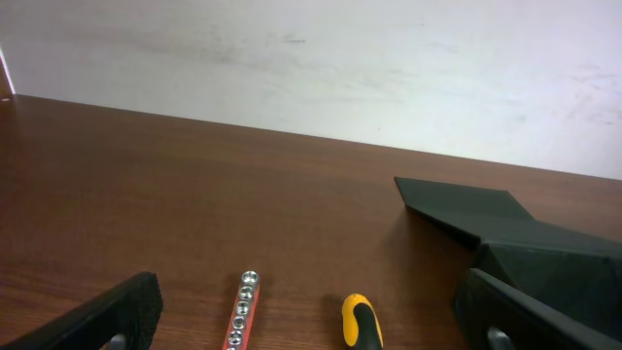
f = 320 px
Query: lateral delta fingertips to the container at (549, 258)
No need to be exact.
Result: Right by 22 centimeters.
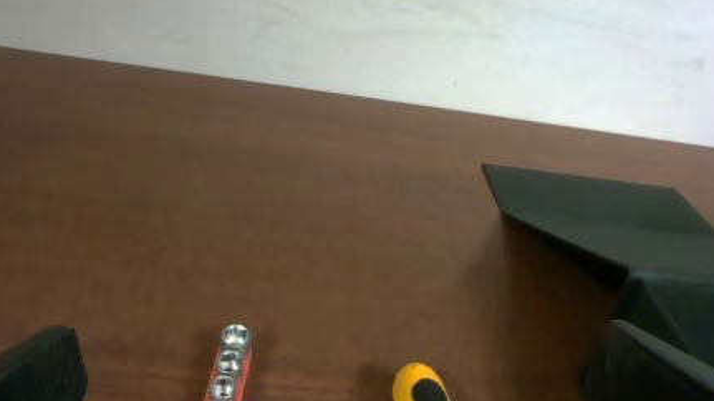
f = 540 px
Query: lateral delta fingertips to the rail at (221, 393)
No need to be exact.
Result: Left by 6 centimeters.
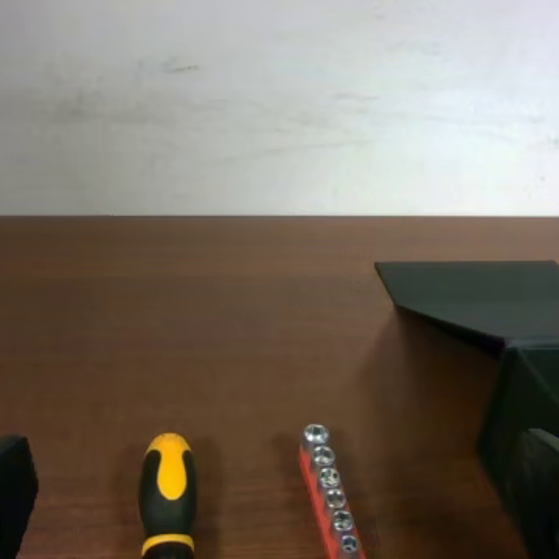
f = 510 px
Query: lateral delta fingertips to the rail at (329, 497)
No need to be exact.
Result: Right by 3 centimeters.
